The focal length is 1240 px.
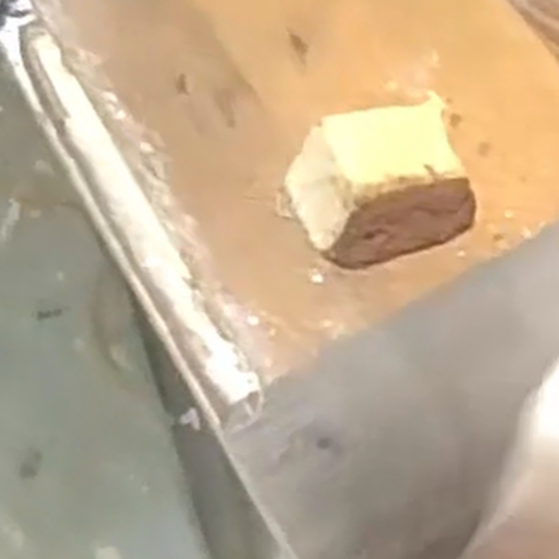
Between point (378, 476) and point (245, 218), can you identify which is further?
point (245, 218)

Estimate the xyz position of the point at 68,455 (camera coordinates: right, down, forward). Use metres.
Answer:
(-0.217, 0.180, 1.317)

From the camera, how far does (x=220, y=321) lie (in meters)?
0.445

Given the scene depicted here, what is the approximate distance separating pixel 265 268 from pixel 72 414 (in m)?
0.910

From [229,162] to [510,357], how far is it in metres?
0.129

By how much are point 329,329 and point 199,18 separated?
0.484 ft

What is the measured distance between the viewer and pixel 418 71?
19.47 inches

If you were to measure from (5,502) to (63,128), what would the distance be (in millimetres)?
869

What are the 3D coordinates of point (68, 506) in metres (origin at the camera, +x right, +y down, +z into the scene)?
(-0.213, 0.229, 1.300)

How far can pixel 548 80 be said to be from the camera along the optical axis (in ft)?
1.597

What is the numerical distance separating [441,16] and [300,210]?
113 mm

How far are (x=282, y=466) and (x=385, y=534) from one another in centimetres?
4.1

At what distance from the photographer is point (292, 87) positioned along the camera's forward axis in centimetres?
49.1

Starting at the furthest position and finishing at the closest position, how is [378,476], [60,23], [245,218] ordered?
[60,23] > [245,218] > [378,476]

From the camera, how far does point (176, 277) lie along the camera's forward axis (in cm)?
45.4

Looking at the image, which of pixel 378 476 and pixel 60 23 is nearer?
pixel 378 476

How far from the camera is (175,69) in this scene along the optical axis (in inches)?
19.32

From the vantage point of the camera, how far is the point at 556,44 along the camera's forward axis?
19.48 inches

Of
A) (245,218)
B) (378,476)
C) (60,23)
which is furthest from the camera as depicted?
(60,23)

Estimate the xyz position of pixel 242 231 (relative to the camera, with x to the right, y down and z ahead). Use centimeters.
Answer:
(-1.3, -1.8, 45.8)

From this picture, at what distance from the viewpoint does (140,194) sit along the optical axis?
467mm

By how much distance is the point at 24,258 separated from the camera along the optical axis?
1.391 meters
